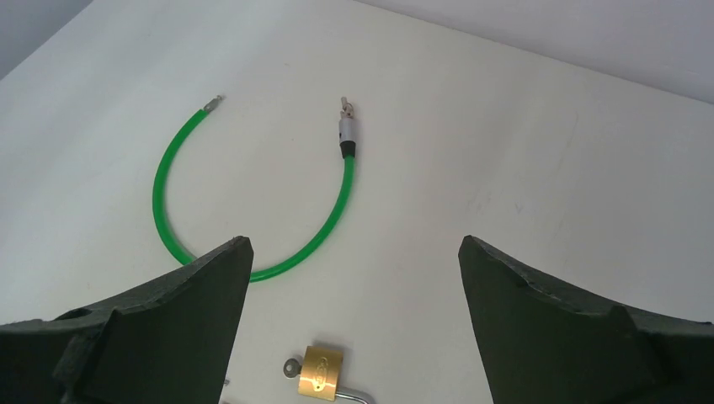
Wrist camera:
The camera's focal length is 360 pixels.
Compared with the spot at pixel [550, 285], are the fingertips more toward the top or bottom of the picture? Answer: top
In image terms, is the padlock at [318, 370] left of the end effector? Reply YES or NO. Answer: YES
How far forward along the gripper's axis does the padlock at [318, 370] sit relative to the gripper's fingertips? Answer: ~0.018 meters
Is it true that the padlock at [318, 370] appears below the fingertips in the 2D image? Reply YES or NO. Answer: YES
